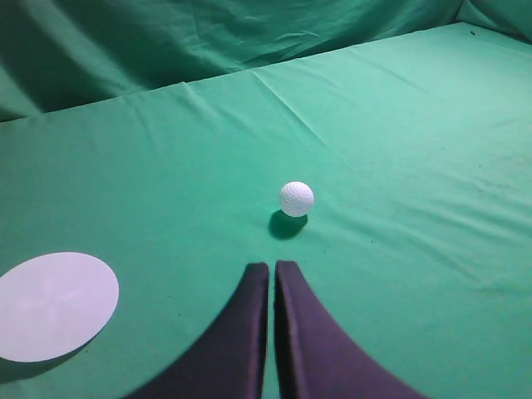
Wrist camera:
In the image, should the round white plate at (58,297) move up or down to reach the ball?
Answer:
Up.
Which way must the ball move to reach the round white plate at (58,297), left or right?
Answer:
Left.
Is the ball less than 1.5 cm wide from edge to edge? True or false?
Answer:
False.
